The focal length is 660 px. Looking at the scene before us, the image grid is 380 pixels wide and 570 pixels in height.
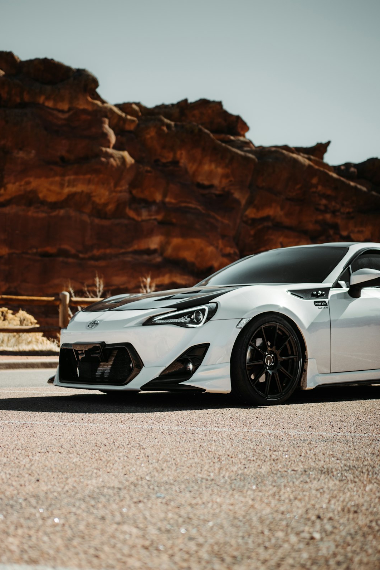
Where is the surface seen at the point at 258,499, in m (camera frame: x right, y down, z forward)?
(0.29, 0.89, 2.74)

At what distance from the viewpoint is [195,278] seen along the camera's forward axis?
1443 inches

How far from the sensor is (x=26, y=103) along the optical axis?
32384mm

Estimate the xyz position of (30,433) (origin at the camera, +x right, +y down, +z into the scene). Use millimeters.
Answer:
(-1030, 959, 4249)

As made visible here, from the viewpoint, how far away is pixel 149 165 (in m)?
35.6

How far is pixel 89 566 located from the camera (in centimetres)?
201

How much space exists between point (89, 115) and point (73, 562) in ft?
110

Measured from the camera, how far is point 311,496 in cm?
280

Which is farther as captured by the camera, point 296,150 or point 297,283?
point 296,150

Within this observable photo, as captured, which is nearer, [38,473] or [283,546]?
[283,546]

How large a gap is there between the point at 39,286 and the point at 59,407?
2759cm

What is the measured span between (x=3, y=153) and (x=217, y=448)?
29.5m

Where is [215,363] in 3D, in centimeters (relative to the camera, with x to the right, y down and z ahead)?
(21, 64, 536)

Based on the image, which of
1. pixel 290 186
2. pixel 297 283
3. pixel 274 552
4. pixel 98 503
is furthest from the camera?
pixel 290 186

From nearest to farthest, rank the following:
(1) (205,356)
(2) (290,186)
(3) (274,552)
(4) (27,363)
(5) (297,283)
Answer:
(3) (274,552), (1) (205,356), (5) (297,283), (4) (27,363), (2) (290,186)

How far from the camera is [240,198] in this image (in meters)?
38.7

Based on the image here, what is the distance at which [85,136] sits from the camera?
33.2m

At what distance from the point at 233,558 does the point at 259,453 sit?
1581 millimetres

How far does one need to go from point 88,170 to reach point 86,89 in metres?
4.40

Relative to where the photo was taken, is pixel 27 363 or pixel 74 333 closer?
pixel 74 333

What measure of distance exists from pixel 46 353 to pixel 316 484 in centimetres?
943

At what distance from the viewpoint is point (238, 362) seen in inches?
213

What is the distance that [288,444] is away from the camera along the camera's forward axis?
390 centimetres
